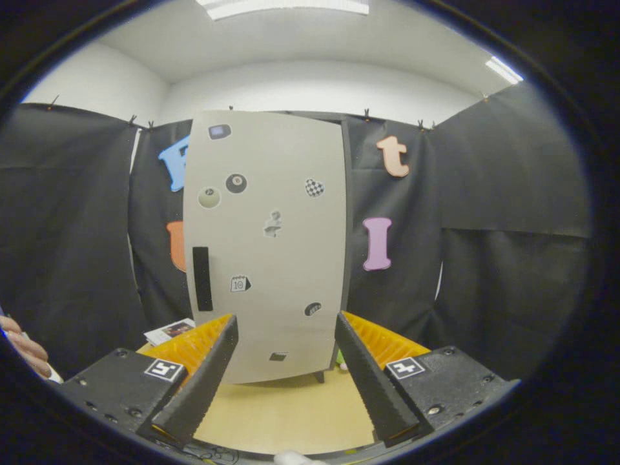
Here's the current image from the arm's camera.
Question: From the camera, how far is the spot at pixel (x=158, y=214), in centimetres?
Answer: 93.1 cm

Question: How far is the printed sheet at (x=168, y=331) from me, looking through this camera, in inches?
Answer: 24.8 in

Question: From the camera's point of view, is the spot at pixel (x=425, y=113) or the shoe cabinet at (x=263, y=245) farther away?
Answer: the spot at pixel (x=425, y=113)

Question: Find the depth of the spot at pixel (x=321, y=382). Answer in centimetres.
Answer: 55.8 cm

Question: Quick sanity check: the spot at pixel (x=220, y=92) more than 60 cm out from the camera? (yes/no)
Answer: yes

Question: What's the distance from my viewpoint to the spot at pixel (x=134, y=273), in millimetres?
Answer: 882 mm

